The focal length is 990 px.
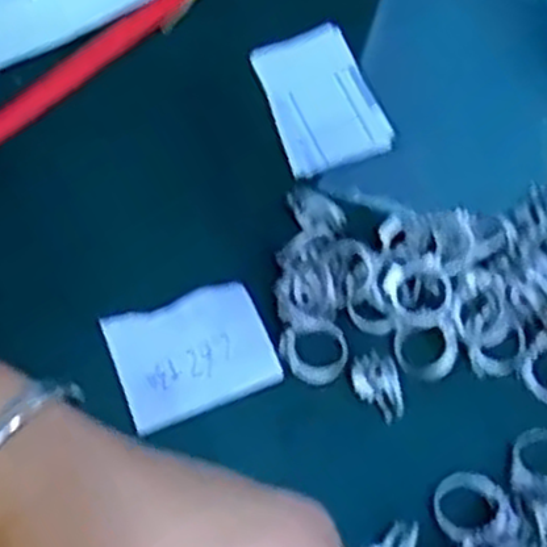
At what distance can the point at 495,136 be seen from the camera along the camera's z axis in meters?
0.380

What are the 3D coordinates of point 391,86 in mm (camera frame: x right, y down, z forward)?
(43, -69, 377)

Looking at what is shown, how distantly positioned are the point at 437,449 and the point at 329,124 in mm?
124

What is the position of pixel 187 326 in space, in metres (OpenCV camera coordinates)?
(-0.030, 0.018, 0.338)

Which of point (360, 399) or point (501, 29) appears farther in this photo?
point (501, 29)

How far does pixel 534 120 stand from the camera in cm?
38.6

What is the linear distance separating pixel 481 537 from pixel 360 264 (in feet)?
0.317

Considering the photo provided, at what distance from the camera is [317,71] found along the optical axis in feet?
1.241

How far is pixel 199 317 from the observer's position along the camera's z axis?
339 millimetres

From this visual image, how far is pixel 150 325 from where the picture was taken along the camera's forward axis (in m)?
0.337

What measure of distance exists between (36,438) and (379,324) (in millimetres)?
146

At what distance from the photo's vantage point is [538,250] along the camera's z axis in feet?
1.139

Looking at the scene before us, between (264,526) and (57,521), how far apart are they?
0.047 metres

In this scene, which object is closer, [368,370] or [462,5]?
[368,370]

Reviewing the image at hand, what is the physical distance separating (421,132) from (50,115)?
13.6 cm

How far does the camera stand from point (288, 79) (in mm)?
379

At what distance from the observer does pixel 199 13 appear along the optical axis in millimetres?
385

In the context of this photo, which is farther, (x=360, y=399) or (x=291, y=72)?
(x=291, y=72)

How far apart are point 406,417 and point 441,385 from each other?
1.6cm

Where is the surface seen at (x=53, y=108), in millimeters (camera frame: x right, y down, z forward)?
(-81, -61, 363)

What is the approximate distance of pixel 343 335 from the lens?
0.340 metres
